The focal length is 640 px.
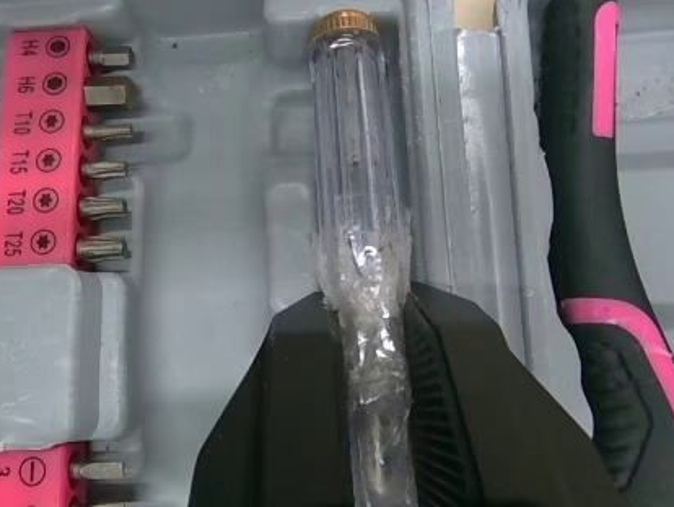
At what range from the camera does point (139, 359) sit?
4.60 inches

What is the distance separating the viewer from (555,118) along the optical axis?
4.66 inches

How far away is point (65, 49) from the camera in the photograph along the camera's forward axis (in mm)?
121

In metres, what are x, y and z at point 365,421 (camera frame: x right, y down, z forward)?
(0.004, 0.023, 0.086)

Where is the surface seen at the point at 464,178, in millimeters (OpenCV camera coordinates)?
(23, -13, 114)

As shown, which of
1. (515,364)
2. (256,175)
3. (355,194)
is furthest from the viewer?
(256,175)

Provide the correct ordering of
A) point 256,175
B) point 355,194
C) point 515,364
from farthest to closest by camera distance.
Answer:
1. point 256,175
2. point 355,194
3. point 515,364

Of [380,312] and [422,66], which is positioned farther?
[422,66]

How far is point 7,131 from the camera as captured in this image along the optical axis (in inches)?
4.60

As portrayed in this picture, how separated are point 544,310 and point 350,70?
0.176ft

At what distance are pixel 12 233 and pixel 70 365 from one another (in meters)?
0.03

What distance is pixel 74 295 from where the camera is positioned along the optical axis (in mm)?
106

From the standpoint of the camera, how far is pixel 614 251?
113mm

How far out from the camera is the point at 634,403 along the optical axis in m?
0.10

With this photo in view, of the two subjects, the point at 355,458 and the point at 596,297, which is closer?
the point at 355,458

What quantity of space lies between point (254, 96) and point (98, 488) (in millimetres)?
80

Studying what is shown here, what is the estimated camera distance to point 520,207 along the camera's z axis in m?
0.12

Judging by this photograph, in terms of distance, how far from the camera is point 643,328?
0.11 meters

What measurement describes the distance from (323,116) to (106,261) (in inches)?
1.97

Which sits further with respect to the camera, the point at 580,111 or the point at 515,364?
the point at 580,111

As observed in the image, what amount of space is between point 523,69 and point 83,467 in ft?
0.34

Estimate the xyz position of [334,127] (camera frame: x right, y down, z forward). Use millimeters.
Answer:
(0, -21, 107)
